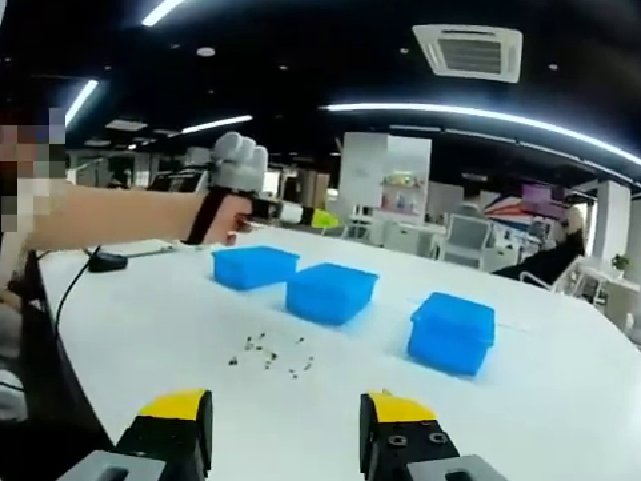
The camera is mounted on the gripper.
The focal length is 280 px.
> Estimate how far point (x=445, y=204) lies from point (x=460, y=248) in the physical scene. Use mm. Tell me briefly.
Point (x=445, y=204) lies at a distance from point (x=460, y=248) of about 2496 millimeters.
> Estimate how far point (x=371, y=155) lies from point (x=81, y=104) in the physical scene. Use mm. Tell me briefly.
Point (x=371, y=155) lies at a distance from point (x=81, y=104) of about 5021 millimeters.
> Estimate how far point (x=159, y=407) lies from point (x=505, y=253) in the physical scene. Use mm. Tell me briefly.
Point (x=159, y=407) lies at a distance from point (x=505, y=253) of about 3292 millimeters.
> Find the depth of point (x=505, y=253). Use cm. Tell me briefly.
The range from the camera to point (x=505, y=253) is 260.5 centimeters.
